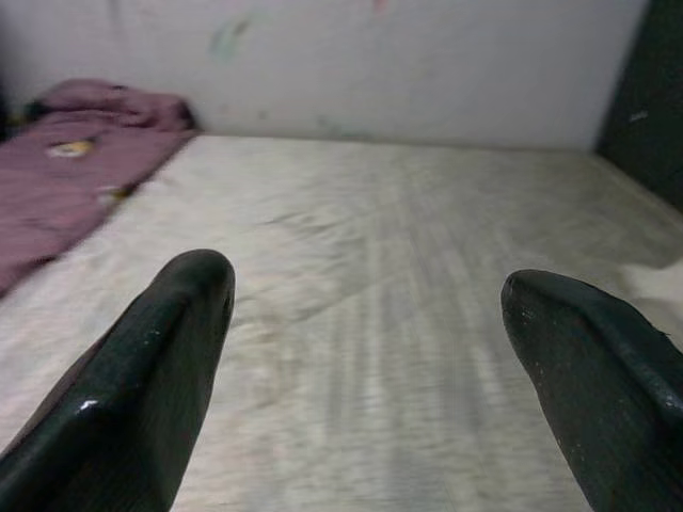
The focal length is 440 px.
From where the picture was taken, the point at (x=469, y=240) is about 34.6 inches away.
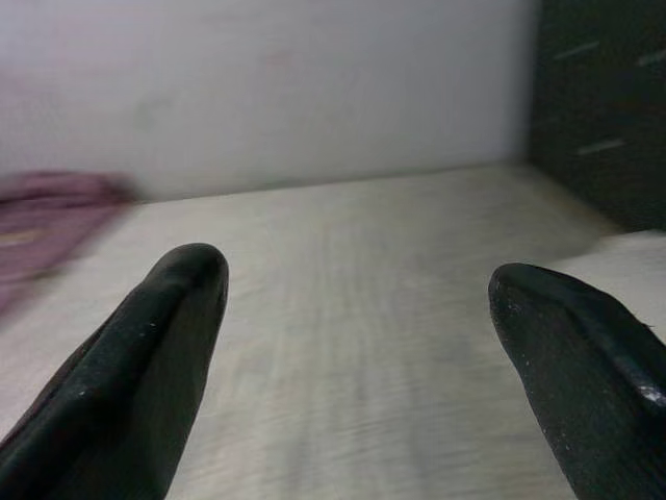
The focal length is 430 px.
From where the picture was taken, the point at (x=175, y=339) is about 2.8 inches away.
